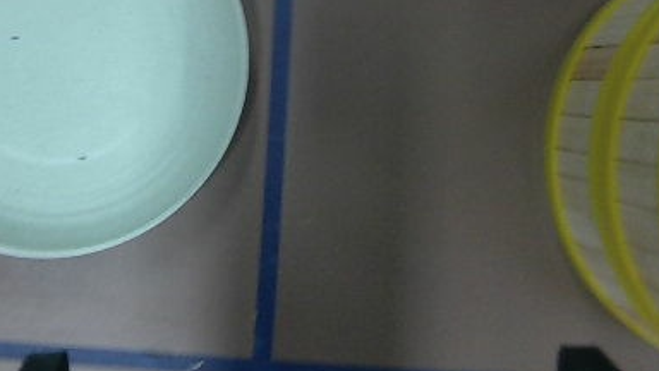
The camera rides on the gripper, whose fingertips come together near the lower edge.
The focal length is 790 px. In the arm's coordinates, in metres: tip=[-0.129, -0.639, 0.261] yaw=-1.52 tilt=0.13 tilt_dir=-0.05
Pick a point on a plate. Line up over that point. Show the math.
Plate: at (45, 54)
Where the gripper would land: (265, 201)
Gap right in the picture ≈ -0.113 m
Gap up in the picture ≈ 0.080 m
Picture right, in the arm's axes = (cos(yaw), sin(yaw)) = (cos(-1.52), sin(-1.52)) = (0.051, -0.999)
Picture up, in the arm's axes = (-sin(yaw), cos(yaw)) = (0.999, 0.051)
Move = gap right × picture right + gap up × picture up = -0.113 × (0.051, -0.999) + 0.080 × (0.999, 0.051) = (0.074, 0.117) m
New position = tip + move = (-0.129, -0.639) + (0.074, 0.117) = (-0.055, -0.522) m
Distance to move = √(0.074² + 0.117²) = 0.138 m
Already lined up (within 0.02 m)? 0.138 ≥ 0.02, so no
